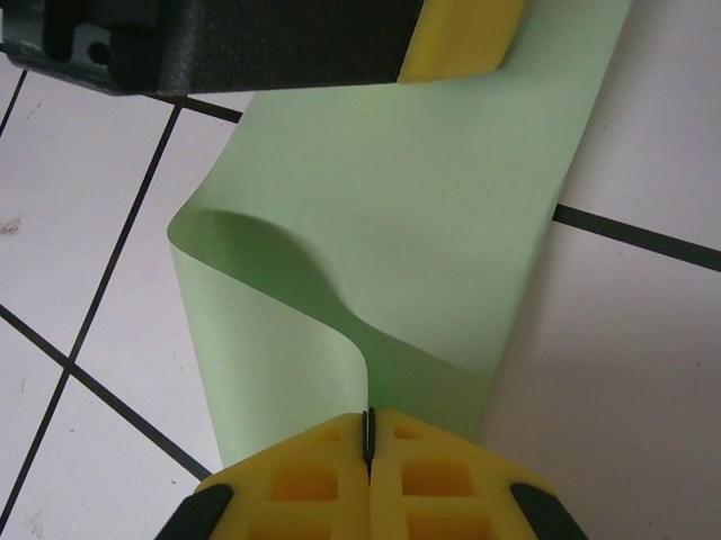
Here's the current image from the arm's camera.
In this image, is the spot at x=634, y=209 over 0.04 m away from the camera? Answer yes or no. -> Yes.
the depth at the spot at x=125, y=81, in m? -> 0.065 m.
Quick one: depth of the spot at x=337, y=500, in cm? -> 6.0 cm.
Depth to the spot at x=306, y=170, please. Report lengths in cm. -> 12.7 cm.
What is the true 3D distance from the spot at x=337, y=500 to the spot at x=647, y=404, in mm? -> 66 mm.
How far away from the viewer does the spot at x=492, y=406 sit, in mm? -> 98 mm.
